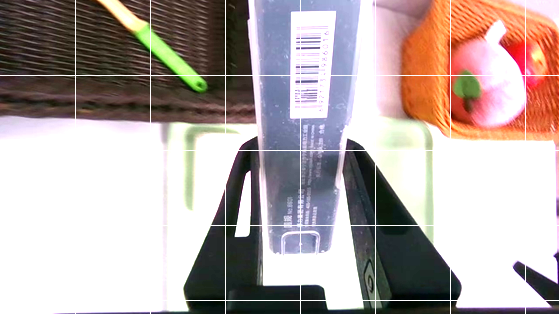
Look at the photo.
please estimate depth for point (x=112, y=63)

26.7 centimetres

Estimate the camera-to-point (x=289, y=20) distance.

8.2 centimetres

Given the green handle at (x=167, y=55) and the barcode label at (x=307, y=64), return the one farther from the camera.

the green handle

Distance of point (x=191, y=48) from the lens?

29.8 centimetres

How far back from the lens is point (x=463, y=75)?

39.2 centimetres

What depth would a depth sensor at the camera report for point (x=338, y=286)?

37.5 centimetres

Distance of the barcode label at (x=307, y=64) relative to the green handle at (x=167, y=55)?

23.2 centimetres

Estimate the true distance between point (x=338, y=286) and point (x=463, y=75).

33.4 centimetres

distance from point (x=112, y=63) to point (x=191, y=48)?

7.9 centimetres

